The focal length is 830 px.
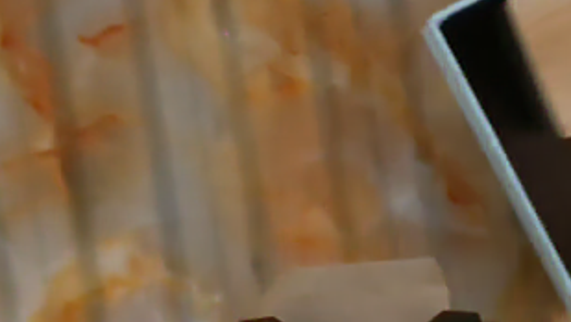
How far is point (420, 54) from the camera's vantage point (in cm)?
37.0

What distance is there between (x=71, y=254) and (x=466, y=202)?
0.597 feet

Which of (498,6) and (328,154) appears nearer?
(498,6)

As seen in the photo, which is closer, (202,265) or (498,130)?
(498,130)

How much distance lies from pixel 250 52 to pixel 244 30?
1.0 centimetres

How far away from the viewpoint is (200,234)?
0.389 meters

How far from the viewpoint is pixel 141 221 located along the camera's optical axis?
15.42 inches

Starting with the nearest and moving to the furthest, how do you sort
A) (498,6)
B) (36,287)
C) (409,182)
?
1. (498,6)
2. (409,182)
3. (36,287)

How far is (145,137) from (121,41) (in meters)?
0.045

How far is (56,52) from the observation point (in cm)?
39.0

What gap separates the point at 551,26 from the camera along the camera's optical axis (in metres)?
0.304

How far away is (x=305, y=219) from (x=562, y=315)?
12.4cm

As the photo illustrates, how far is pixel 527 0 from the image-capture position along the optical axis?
0.304m

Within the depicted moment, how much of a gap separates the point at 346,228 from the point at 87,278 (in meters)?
0.121

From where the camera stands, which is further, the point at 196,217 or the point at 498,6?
the point at 196,217

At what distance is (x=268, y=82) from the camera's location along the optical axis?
38.0 centimetres

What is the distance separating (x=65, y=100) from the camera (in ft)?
1.285

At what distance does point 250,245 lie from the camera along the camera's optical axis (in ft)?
1.267

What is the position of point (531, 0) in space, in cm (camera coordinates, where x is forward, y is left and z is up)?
(30.4, -9.2, 6.0)

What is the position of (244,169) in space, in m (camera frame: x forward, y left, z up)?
(0.384, 0.018, -0.004)

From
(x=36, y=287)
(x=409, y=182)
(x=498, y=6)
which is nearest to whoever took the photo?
(x=498, y=6)

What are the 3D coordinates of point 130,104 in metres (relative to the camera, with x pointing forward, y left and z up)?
(0.388, 0.070, 0.026)

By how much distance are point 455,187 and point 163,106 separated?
5.43 inches
